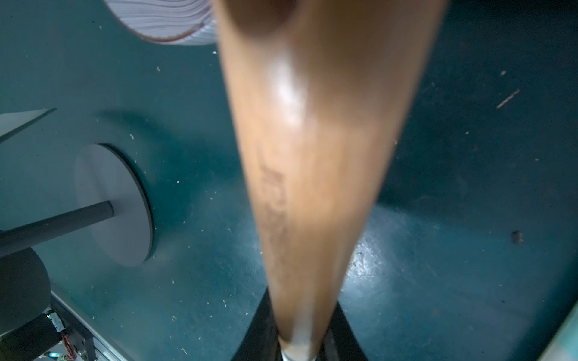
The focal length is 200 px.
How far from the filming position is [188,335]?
0.237 metres

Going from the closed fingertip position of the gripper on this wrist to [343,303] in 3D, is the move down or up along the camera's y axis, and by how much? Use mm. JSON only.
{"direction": "down", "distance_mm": 35}

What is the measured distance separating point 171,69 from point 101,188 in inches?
6.89

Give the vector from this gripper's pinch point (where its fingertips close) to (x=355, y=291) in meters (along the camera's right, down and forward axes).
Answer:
(0.040, 0.023, 0.044)

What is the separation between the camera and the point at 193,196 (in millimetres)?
186

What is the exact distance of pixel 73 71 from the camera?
8.82 inches

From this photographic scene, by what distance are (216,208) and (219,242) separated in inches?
1.22

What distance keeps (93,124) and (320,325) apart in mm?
305

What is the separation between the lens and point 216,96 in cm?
15.2

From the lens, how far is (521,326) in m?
0.105

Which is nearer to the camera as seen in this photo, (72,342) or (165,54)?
(165,54)

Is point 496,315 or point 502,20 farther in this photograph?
point 496,315

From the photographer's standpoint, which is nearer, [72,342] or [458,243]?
[458,243]

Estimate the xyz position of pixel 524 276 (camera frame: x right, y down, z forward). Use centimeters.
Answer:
(11.3, 4.7, 10.1)

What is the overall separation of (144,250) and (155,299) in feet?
0.219

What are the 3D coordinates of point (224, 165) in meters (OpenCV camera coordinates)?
(-0.057, -0.008, 0.163)

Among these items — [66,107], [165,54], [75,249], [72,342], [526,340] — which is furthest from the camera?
[72,342]

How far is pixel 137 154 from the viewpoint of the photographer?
8.15 inches

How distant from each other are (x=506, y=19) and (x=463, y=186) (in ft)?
0.228

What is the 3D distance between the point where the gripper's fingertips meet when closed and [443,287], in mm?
87

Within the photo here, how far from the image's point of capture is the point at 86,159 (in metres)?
0.240

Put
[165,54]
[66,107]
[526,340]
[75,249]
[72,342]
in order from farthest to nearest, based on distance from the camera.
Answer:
[72,342]
[75,249]
[66,107]
[165,54]
[526,340]

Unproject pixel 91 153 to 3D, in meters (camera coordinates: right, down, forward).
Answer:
(-0.234, -0.024, 0.232)

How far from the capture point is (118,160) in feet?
0.700

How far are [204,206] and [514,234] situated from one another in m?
0.206

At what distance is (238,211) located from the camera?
0.167m

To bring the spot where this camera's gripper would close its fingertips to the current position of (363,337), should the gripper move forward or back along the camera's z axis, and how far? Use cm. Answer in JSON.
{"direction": "forward", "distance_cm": 4.9}
